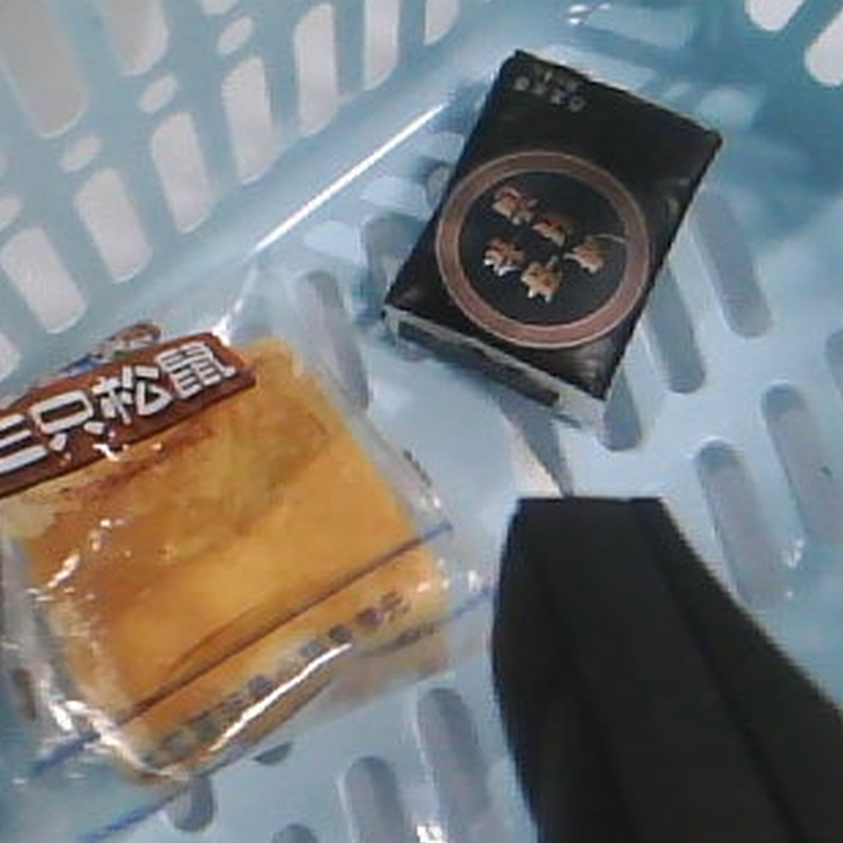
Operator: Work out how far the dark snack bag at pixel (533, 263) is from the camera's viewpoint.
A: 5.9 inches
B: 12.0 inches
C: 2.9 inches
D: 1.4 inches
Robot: B
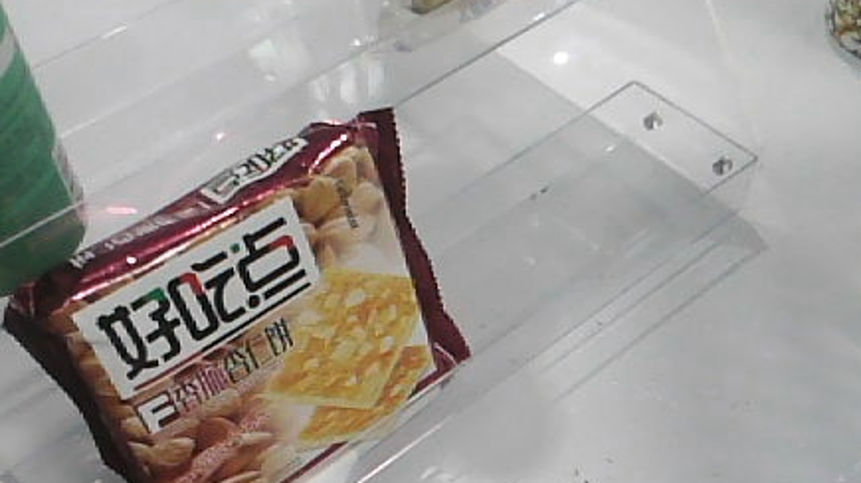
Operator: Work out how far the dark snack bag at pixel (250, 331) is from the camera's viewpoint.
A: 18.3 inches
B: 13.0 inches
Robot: B
